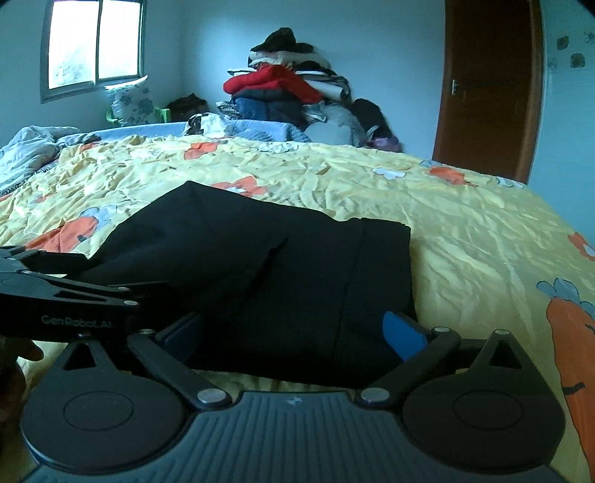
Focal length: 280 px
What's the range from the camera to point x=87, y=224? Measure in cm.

30.2 cm

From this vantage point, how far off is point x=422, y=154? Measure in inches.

84.1 in

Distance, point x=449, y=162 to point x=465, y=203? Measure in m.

2.046 m

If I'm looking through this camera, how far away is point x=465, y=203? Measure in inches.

14.6 in

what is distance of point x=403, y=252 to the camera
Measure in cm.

20.6 cm

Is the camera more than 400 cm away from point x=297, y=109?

no

